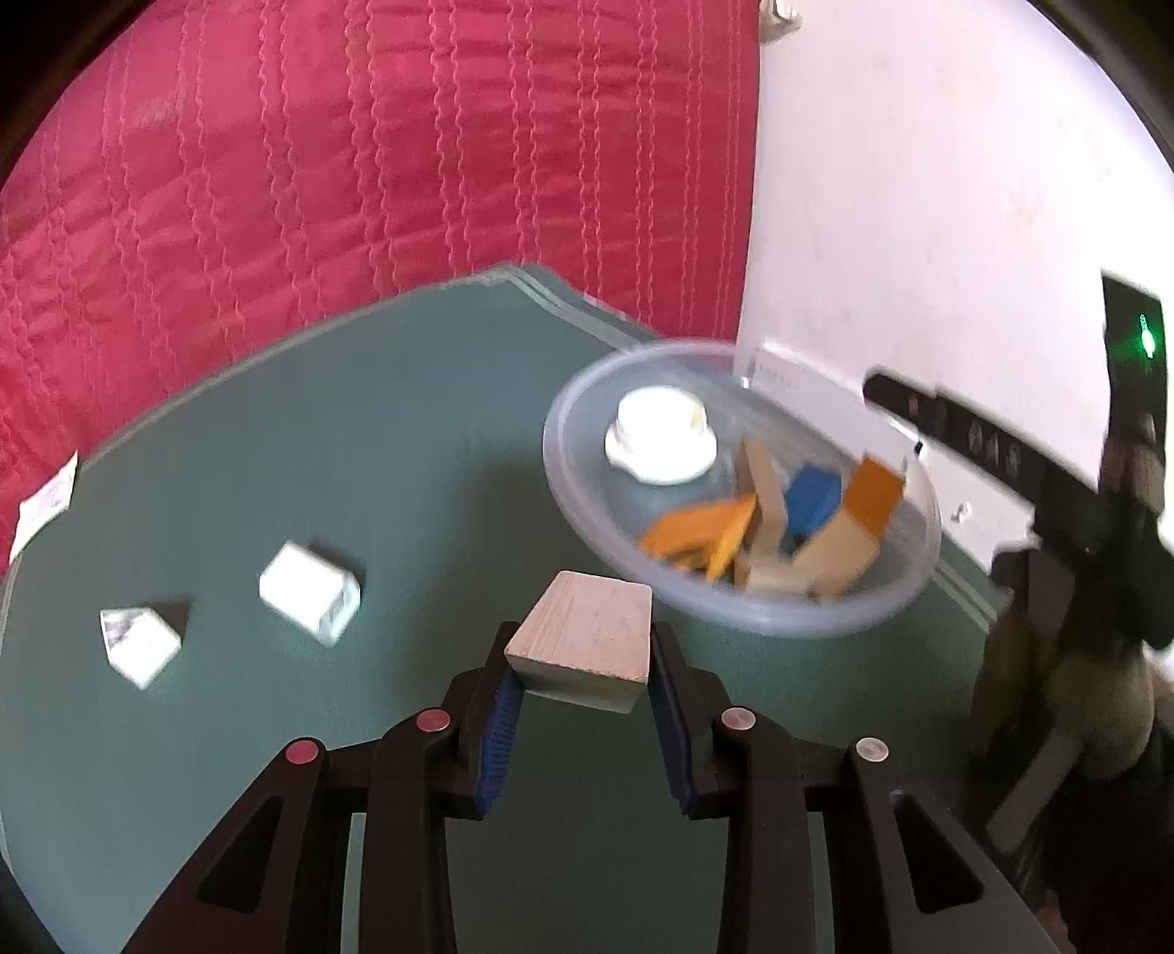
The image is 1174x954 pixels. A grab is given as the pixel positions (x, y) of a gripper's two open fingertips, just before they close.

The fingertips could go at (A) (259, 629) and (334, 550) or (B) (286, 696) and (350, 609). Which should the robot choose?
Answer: A

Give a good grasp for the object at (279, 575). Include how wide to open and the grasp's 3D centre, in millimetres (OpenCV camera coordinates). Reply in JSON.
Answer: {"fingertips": [[283, 644], [340, 561]], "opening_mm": 52, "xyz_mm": [-131, 41, 182]}

